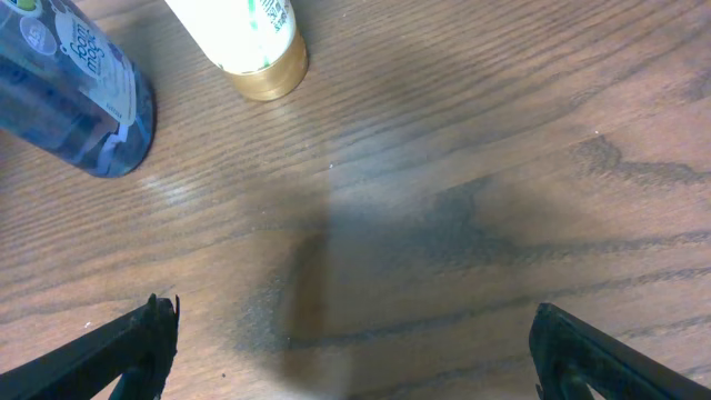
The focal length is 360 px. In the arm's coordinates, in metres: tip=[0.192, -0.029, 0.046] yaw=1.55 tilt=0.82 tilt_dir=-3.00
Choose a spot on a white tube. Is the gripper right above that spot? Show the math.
White tube: at (239, 33)
Where the gripper would land: (377, 335)
Offset right in the picture ≈ -0.050 m
Offset up in the picture ≈ 0.119 m
Picture right, in the arm's axes = (cos(yaw), sin(yaw)) = (cos(1.55), sin(1.55)) = (0.021, 1.000)
Picture up, in the arm's axes = (-sin(yaw), cos(yaw)) = (-1.000, 0.021)
Move = offset right × picture right + offset up × picture up = -0.050 × (0.021, 1.000) + 0.119 × (-1.000, 0.021) = (-0.120, -0.048) m
Target = tip + move = (0.192, -0.029) + (-0.120, -0.048) = (0.072, -0.077) m
Length of the move = √((-0.120)² + (-0.048)²) = 0.129 m
Lined up (within 0.02 m)? 0.129 ≥ 0.02, so no
